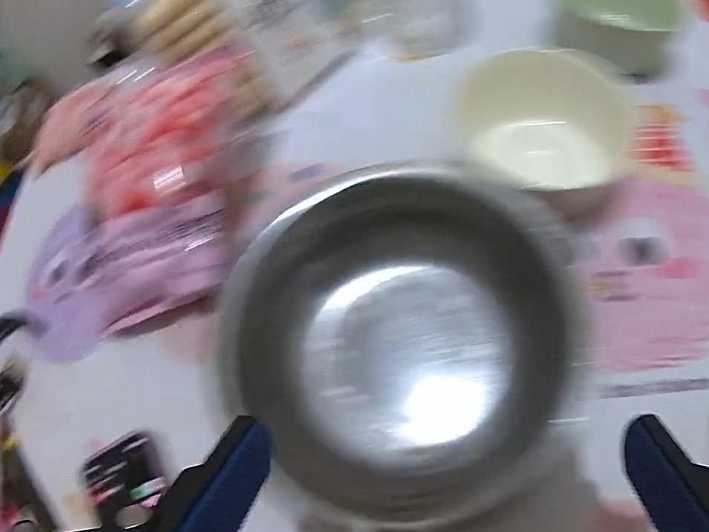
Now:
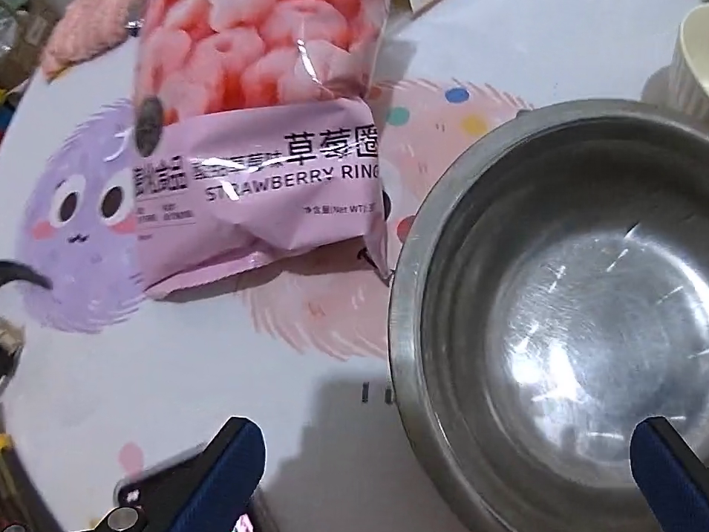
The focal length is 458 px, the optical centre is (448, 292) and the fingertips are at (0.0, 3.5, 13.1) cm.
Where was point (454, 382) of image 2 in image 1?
[263, 398]
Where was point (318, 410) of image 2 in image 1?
[209, 414]
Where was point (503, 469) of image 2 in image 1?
[315, 457]
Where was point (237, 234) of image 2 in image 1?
[140, 294]
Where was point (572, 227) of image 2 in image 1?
[369, 267]
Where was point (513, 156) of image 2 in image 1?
[298, 225]
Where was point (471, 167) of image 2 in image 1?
[266, 238]
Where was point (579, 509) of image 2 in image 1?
[367, 483]
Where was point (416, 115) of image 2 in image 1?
[274, 193]
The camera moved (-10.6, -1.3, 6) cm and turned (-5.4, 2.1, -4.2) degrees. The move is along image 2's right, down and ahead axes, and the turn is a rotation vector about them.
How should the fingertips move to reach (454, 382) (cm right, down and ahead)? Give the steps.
Same point in image 1: (263, 398)
Lens distortion: too large to triangulate
Depth ≈ 16.2 cm
Right of the camera = (x − centre x) × depth / focal length = (454 − 448) × 16.2 / 458 = 0.2 cm
Down from the camera = (y − centre y) × depth / focal length = (382 − 292) × 16.2 / 458 = 3.2 cm
From the fingertips = (right, down, depth) − fingertips = (0.2, 3.2, 16.2) − (0.0, 3.5, 13.1) = (0.2, -0.3, 3.1) cm
Between the fingers? no
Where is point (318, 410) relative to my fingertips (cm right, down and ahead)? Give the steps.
Same point in image 1: (209, 414)
Lens distortion: too large to triangulate
Depth ≈ 17.9 cm
Right of the camera ≈ -5.3 cm
Down from the camera ≈ 4.9 cm
From the fingertips = (right, down, depth) − fingertips = (-5.3, 4.9, 17.9) − (0.0, 3.5, 13.1) = (-5.3, 1.4, 4.8) cm
Between the fingers? no
